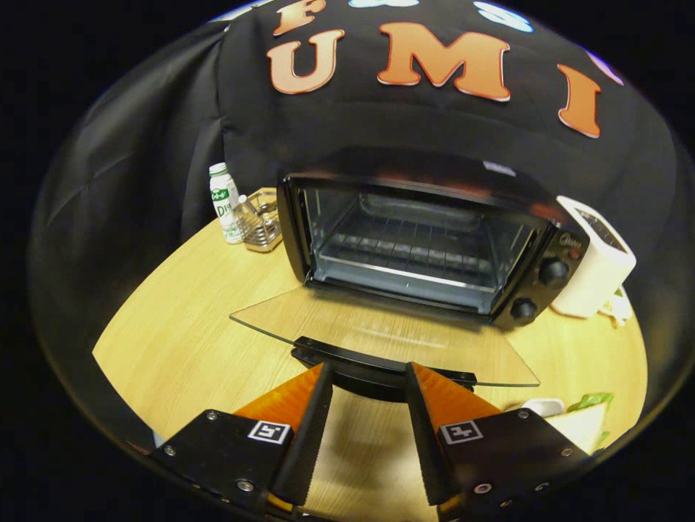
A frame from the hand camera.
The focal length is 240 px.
(1) If I'm looking through this camera, how far away is the spot at pixel (185, 364) (cm)? Just the number.
Solution: 25
(2) If I'm looking through this camera, how far away is the spot at pixel (257, 259) (cm)? Just the number.
Solution: 41
(3) If I'm looking through this camera, how far away is the toaster oven seen at (427, 235) (cm)? Just the number.
Solution: 37
